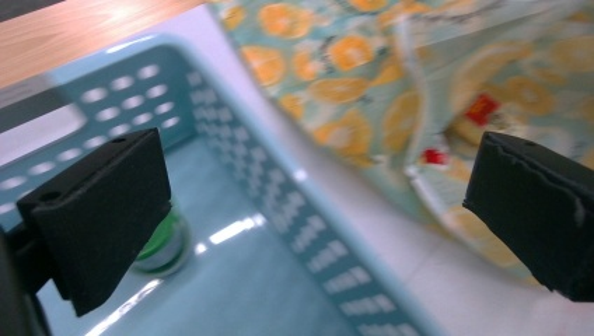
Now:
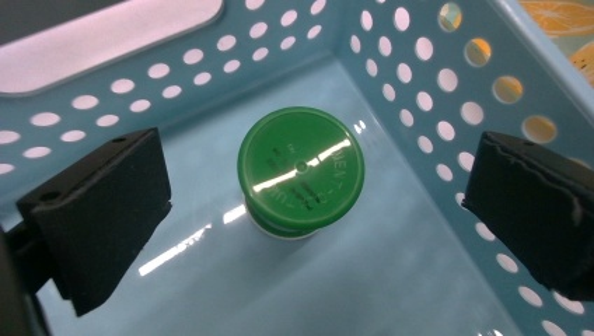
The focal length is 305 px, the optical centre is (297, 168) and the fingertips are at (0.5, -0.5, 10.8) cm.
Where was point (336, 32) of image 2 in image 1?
[191, 119]
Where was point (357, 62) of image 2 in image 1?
[209, 137]
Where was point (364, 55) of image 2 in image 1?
[210, 133]
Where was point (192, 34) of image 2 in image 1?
[64, 140]
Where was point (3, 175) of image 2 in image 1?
out of view
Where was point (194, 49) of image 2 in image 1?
[69, 149]
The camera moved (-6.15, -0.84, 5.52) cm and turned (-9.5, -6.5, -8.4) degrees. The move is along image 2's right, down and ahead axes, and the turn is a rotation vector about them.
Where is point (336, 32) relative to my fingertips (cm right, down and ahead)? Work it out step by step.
Match in image 1: (191, 119)
Lens distortion: small
Without the rotation = (191, 119) rotated by (9.5, 6.5, 8.4) degrees = (237, 55)
Shift in x = 237 - 336 = -99 px
Pixels from centre = 237 - 297 = -60 px
Depth = (focal length · move right - pixels from centre · move ahead) / shift = (305 · (-6.15) - (-60) · 5.52) / (-99) = (-1875.75 - (-331.2)) / (-99) = -1544.55 / (-99) = 15.6 cm
Right of the camera = (x - centre x) · depth / focal length = (336 - 297) · 15.6 / 305 = 2.0 cm
Down from the camera = (y - centre y) · depth / focal length = (32 - 168) · 15.6 / 305 = -7.0 cm
Offset = (right, down, depth) - fingertips = (2.0, -7.0, 15.6) - (0.5, -0.5, 10.8) = (1.5, -6.5, 4.8) cm
Between the fingers? no
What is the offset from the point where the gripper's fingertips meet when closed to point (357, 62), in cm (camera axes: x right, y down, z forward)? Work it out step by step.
Match in image 1: (209, 137)
Lens distortion: small
Without the rotation = (209, 137) rotated by (9.5, 6.5, 8.4) degrees = (252, 76)
Shift in x = 252 - 357 = -105 px
Pixels from centre = 252 - 297 = -45 px
Depth = (focal length · move right - pixels from centre · move ahead) / shift = (305 · (-6.15) - (-45) · 5.52) / (-105) = (-1875.75 - (-248.4)) / (-105) = -1627.35 / (-105) = 15.5 cm
Right of the camera = (x - centre x) · depth / focal length = (357 - 297) · 15.5 / 305 = 3.0 cm
Down from the camera = (y - centre y) · depth / focal length = (62 - 168) · 15.5 / 305 = -5.4 cm
Offset = (right, down, depth) - fingertips = (3.0, -5.4, 15.5) - (0.5, -0.5, 10.8) = (2.5, -4.9, 4.7) cm
Between the fingers? no
